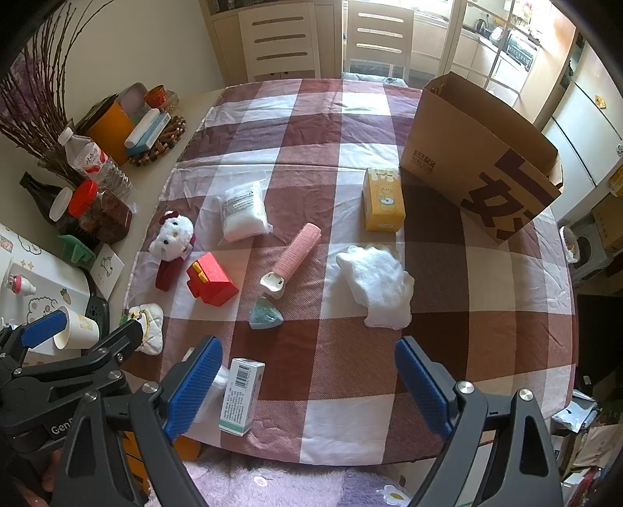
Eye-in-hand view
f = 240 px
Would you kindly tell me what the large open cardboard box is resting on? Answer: The checked tablecloth
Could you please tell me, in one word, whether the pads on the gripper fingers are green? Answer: Blue
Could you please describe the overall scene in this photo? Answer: A table with a checked cloth stands in a home, with small items such as boxes, a plush toy and a fluffy white bundle spread across it. Black robotic gripper arms with blue pads reach in from the bottom, and chairs and a kitchen area are visible in the background.
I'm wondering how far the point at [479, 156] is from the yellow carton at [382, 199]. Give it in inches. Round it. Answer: approx. 6 inches
